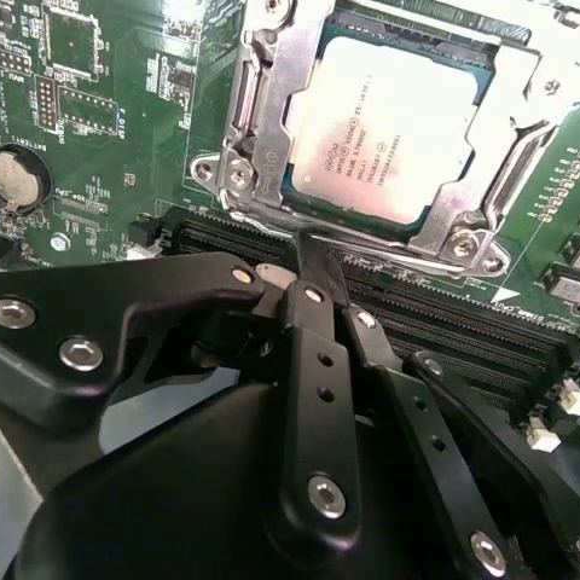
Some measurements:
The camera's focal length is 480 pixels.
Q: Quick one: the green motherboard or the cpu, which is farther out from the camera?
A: green motherboard
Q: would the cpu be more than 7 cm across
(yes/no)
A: No
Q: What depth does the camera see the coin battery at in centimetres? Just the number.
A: 16.5
